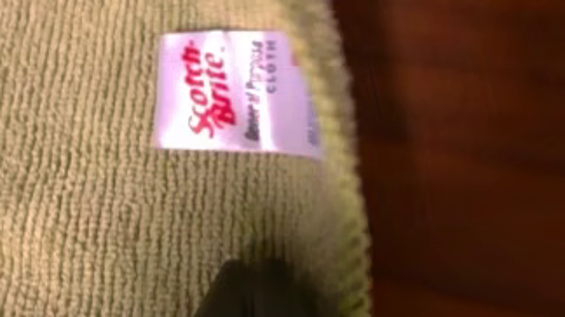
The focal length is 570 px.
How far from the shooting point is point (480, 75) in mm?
108

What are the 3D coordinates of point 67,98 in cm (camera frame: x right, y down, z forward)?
(-4.1, -1.1, 10.5)

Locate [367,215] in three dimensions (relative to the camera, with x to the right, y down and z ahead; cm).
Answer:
(1.5, 1.0, 10.4)

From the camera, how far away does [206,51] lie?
0.334 ft

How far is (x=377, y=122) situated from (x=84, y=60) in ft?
0.188

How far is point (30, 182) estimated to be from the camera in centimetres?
10.3

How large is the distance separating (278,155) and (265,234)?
0.014m

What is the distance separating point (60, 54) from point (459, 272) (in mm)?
84

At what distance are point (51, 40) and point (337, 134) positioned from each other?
59 millimetres

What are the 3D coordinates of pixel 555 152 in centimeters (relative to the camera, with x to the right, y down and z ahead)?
(4.9, -0.1, 10.5)

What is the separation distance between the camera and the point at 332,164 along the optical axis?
0.321 ft

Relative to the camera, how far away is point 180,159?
0.102 m

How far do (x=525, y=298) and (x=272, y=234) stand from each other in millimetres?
45

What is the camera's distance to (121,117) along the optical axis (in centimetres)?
10.4

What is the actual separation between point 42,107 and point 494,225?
8.6 centimetres

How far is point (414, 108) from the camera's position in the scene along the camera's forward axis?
10.7 cm

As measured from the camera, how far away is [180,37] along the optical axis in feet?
0.339

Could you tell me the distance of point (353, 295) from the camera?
96 millimetres
